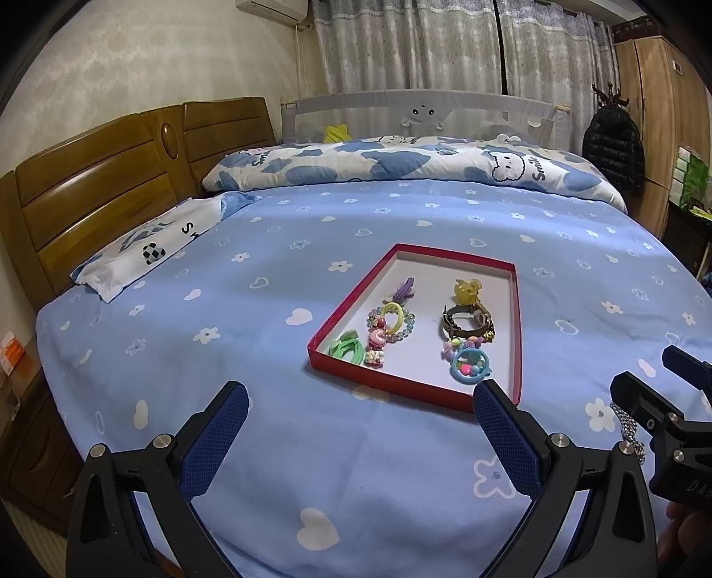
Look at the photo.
Operator: What's the range from the camera to the spot at pixel 356,158?
(1) 1011 millimetres (2) 2280 millimetres (3) 1518 millimetres
Robot: 1
Operator: I'm checking: the spot at pixel 194,154 further than 2100 millimetres from the camera?
(1) No (2) Yes
Robot: 1
Operator: Which of the spot at pixel 370,250 and the spot at pixel 326,216 is the camera farther from?
(1) the spot at pixel 370,250 (2) the spot at pixel 326,216
Robot: 2
Operator: How far is the spot at pixel 556,151 from where the picture was taken?
(1) 2088 millimetres (2) 1018 millimetres (3) 1458 millimetres
Robot: 2
Operator: If you measured from the camera, would the spot at pixel 490,198 or the spot at pixel 253,79 be closer?
(1) the spot at pixel 490,198 (2) the spot at pixel 253,79
Robot: 1
